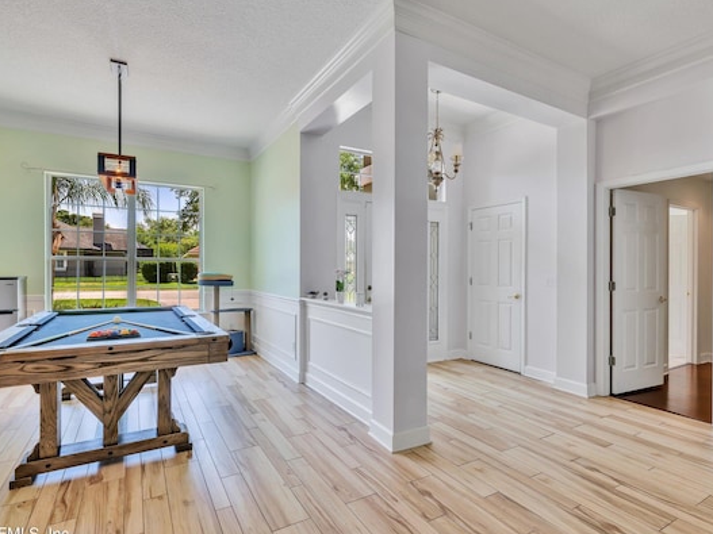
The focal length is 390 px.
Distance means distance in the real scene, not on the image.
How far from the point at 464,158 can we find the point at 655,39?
2.49 m

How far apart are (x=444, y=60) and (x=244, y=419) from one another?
324 cm

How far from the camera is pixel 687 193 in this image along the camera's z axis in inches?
196

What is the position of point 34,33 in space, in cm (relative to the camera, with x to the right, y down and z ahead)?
(-247, -179, 303)

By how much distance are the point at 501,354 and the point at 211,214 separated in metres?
4.47

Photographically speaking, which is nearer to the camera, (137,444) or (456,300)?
(137,444)

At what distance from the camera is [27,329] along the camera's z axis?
2671 millimetres

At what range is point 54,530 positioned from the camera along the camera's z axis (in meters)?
1.86

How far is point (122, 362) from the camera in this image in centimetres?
229

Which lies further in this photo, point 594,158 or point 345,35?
point 594,158

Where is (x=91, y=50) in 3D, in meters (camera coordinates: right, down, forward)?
(-2.21, -1.80, 3.29)

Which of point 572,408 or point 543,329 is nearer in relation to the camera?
point 572,408

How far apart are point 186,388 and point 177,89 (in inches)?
121

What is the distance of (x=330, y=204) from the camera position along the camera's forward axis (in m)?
4.51

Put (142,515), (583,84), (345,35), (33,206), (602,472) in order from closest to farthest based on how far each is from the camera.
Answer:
1. (142,515)
2. (602,472)
3. (345,35)
4. (583,84)
5. (33,206)

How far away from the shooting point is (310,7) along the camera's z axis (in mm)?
2744

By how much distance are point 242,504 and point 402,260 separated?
1.75m

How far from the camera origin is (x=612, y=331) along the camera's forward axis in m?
3.96

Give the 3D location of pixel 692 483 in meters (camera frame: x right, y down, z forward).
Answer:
(1.97, 1.27, 2.30)

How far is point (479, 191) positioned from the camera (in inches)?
207

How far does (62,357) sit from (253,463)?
127 centimetres

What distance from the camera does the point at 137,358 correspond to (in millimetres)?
2322

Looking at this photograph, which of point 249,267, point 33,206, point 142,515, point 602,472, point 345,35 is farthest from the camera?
point 249,267
